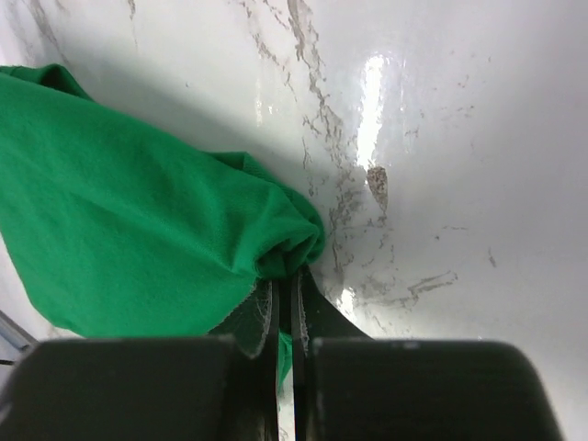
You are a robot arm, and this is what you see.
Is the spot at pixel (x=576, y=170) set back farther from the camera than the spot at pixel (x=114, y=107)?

no

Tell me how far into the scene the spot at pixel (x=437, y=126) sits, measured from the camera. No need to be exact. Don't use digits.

ten centimetres

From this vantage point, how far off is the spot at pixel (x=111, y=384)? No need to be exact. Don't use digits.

three centimetres

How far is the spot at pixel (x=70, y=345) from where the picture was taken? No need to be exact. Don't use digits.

three centimetres

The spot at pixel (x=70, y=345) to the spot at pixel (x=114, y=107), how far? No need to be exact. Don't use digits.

seventeen centimetres

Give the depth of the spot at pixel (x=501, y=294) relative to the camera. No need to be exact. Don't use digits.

eleven centimetres

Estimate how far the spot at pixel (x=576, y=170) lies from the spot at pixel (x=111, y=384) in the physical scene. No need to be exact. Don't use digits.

eleven centimetres

